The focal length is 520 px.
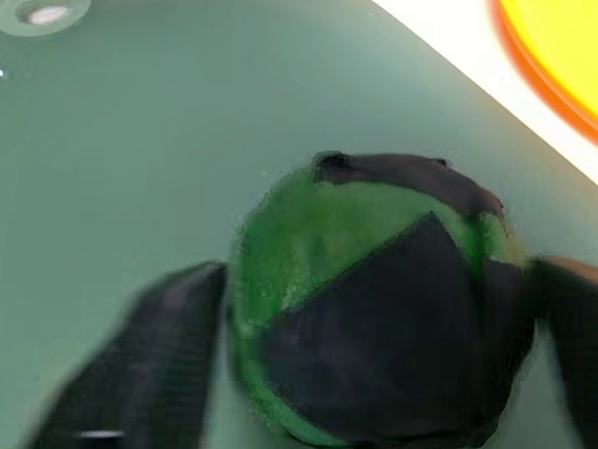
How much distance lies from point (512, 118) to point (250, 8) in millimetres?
106

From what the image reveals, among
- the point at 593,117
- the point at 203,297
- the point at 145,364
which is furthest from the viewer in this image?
the point at 593,117

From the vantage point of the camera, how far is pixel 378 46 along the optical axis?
0.19 meters

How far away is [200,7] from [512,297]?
0.17 metres

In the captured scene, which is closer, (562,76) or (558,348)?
(558,348)

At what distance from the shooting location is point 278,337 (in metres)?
0.08

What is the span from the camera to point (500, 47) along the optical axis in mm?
192

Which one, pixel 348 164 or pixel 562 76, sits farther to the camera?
pixel 562 76

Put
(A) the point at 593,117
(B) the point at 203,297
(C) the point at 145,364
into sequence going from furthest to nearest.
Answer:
1. (A) the point at 593,117
2. (B) the point at 203,297
3. (C) the point at 145,364

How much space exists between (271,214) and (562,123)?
0.423ft

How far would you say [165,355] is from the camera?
0.07 metres

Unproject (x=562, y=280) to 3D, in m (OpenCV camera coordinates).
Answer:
(0.046, 0.010, 0.087)

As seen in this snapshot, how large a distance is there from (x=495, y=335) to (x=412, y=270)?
0.057 ft

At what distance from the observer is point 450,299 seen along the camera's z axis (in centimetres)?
8.1

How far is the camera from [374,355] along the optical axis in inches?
3.18

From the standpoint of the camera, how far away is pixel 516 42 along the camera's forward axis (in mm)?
187

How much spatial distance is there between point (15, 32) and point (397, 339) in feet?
0.61

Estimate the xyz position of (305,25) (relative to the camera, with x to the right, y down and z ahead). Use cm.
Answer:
(0.3, -7.5, 19.5)

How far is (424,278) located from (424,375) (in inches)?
0.60

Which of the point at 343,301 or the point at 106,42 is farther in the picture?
the point at 106,42

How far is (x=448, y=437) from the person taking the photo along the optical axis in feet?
0.27

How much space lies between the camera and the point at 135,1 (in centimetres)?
20.4

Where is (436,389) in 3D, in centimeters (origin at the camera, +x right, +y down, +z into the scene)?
(2.2, 2.6, 8.1)
